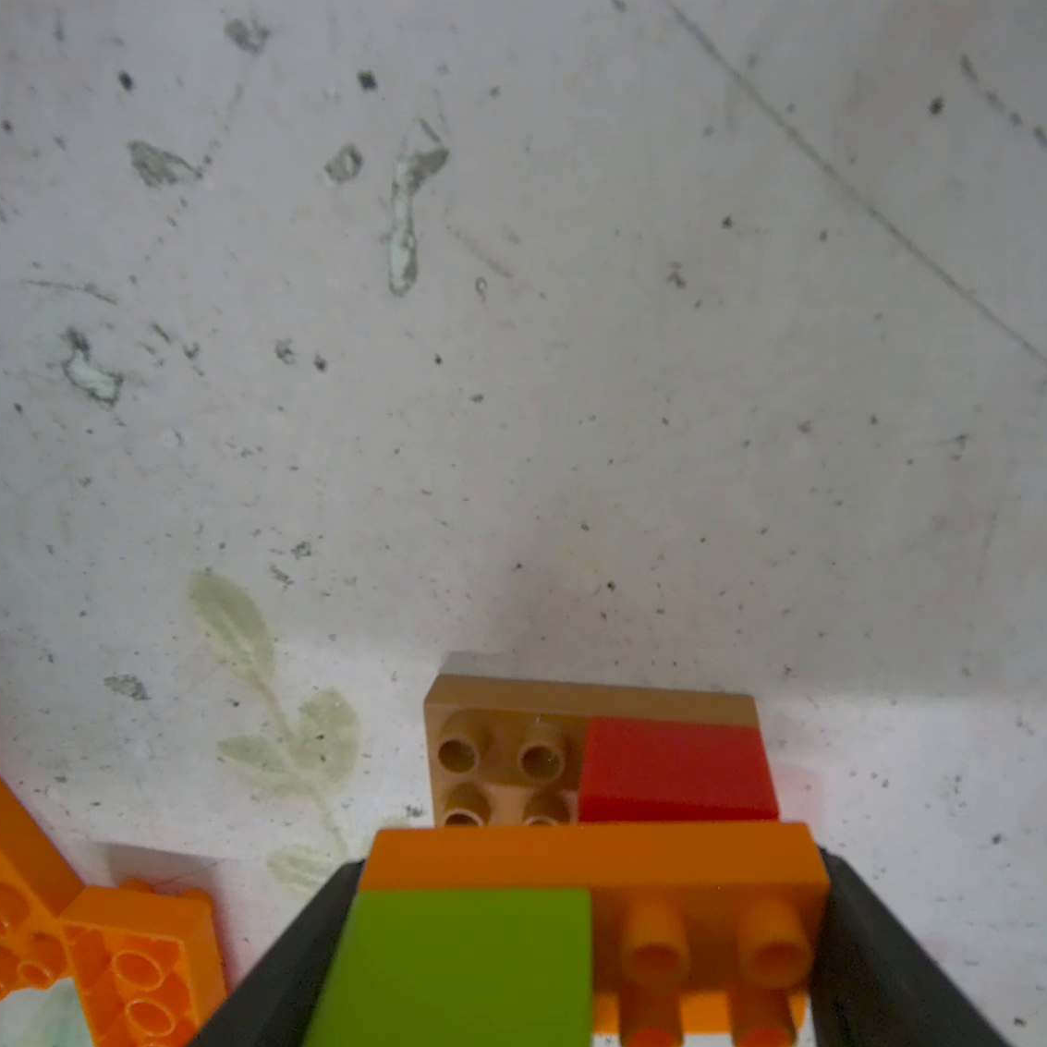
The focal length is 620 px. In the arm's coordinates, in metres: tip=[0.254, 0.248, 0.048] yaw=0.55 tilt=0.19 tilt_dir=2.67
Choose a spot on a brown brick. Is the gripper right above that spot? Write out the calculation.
Brown brick: pixel (494, 756)
Where the gripper would land: (587, 895)
Offset right in the picture ≈ -0.020 m
Offset up in the picture ≈ 0.003 m
Picture right, in the arm's axes = (cos(yaw), sin(yaw)) = (cos(0.55), sin(0.55)) = (0.853, 0.523)
Picture up, in the arm's axes = (-sin(yaw), cos(yaw)) = (-0.523, 0.853)
Move = offset right · picture right + offset up · picture up = -0.020 · (0.853, 0.523) + 0.003 · (-0.523, 0.853) = (-0.019, -0.008) m
Goal = tip + move = (0.254, 0.248) + (-0.019, -0.008) = (0.235, 0.240) m
Length of the move = √((-0.019)² + (-0.008)²) = 0.021 m
Lined up (within 0.02 m)? 0.021 ≥ 0.02, so no
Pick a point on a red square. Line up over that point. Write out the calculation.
Red square: pixel (675, 772)
Where the gripper would land: (587, 895)
Offset right in the picture ≈ 0.013 m
Offset up in the picture ≈ 0.011 m
Picture right, in the arm's axes = (cos(yaw), sin(yaw)) = (cos(0.55), sin(0.55)) = (0.853, 0.523)
Picture up, in the arm's axes = (-sin(yaw), cos(yaw)) = (-0.523, 0.853)
Move = offset right · picture right + offset up · picture up = 0.013 · (0.853, 0.523) + 0.011 · (-0.523, 0.853) = (0.005, 0.016) m
Goal = tip + move = (0.254, 0.248) + (0.005, 0.016) = (0.259, 0.264) m
Length of the move = √(0.005² + 0.016²) = 0.017 m
Lined up before moving (within 0.02 m)? 0.017 < 0.02, so yes
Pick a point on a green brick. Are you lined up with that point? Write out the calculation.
Green brick: pixel (463, 967)
Where the gripper would land: (587, 895)
Offset right in the picture ≈ -0.013 m
Offset up in the picture ≈ 0.009 m (as if seen from straight overhead; perspective puts the point's pixel below the landing spot)
Picture right, in the arm's axes = (cos(yaw), sin(yaw)) = (cos(0.55), sin(0.55)) = (0.853, 0.523)
Picture up, in the arm's axes = (-sin(yaw), cos(yaw)) = (-0.523, 0.853)
Move = offset right · picture right + offset up · picture up = -0.013 · (0.853, 0.523) + 0.009 · (-0.523, 0.853) = (-0.016, 0.001) m
Goal = tip + move = (0.254, 0.248) + (-0.016, 0.001) = (0.238, 0.249) m
Length of the move = √((-0.016)² + 0.001²) = 0.016 m
Lined up (within 0.02 m)? 0.016 < 0.02, so yes
